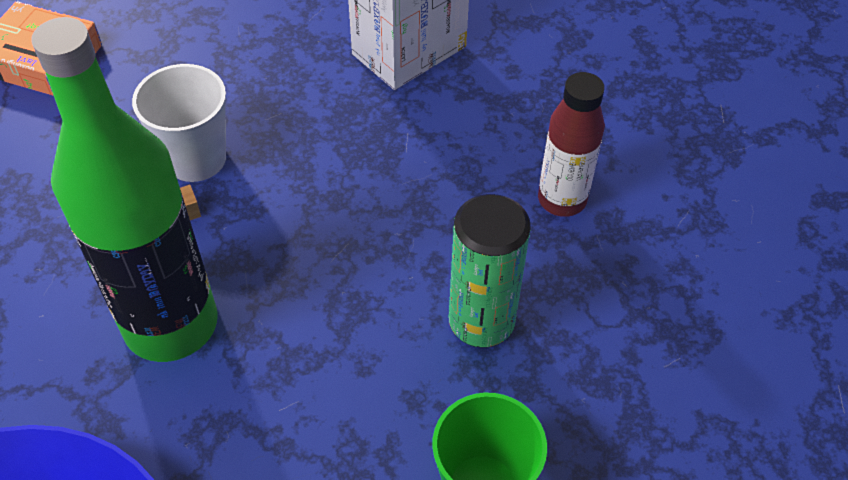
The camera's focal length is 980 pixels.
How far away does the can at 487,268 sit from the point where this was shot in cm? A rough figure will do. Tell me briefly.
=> Roughly 68 cm.
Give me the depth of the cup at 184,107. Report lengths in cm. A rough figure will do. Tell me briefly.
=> About 87 cm from the camera.
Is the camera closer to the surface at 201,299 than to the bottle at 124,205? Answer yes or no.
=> no
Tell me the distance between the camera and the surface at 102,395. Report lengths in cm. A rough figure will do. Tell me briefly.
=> The camera is 74 cm from the surface at 102,395.
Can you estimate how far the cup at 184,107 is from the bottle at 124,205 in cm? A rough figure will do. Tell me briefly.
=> About 28 cm.
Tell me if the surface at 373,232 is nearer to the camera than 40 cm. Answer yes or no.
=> no
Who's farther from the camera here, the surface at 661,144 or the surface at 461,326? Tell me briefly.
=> The surface at 661,144 is more distant.
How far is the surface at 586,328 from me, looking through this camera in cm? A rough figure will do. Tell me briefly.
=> I'd say 78 cm.
